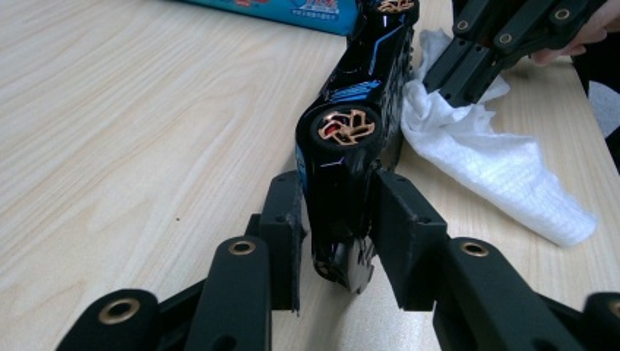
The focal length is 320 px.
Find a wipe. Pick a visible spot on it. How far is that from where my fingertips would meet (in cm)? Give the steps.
Where the fingertips would meet: at (337, 196), depth ≈ 11.4 cm
Wipe: at (492, 161), depth ≈ 15.5 cm
Ahead = object depth - fingertip depth = 15.5 - 11.4 = 4.1 cm
Right of the fingertips ≈ 8.0 cm
Down from the fingertips ≈ -1.4 cm
Straight-line distance = √(ahead² + right² + down²) = √(4.1² + 8.0² + (-1.4)²) = 9.1 cm
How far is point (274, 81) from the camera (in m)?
0.218
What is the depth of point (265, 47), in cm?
24.4
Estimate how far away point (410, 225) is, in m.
0.071
